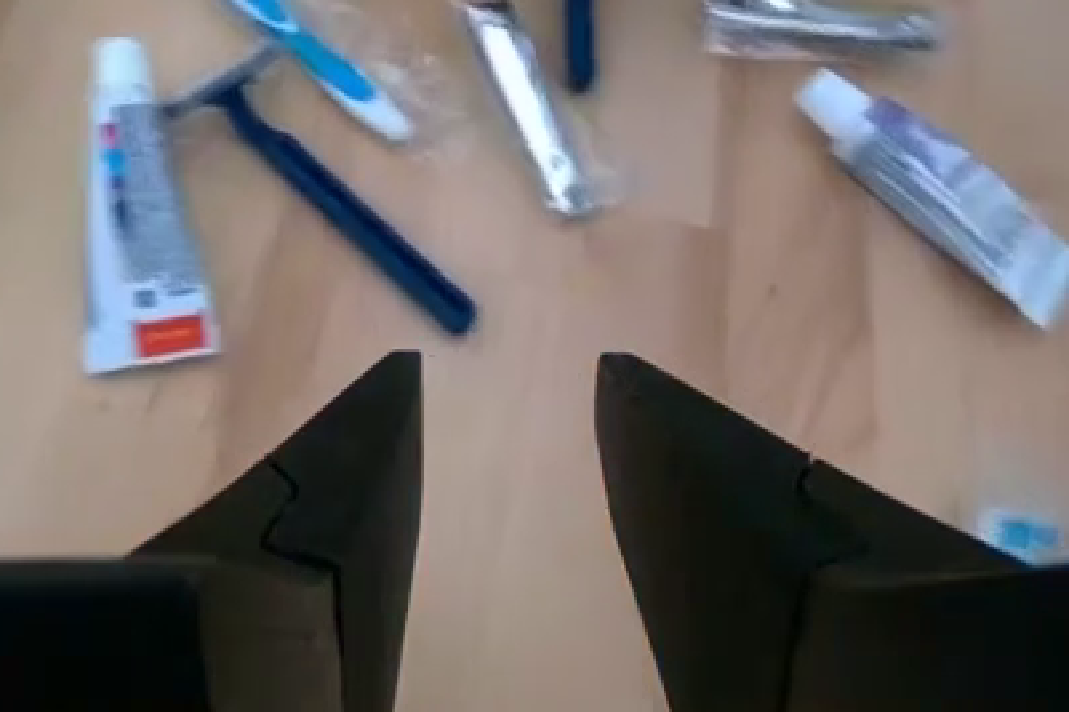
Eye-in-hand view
For grasp planning: is the width of the white toothpaste tube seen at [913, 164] less than 1.7 centimetres? Return a boolean.
=> False
Would the white toothpaste tube need to be nudged right or left to be horizontally centred in the image?
=> Left.
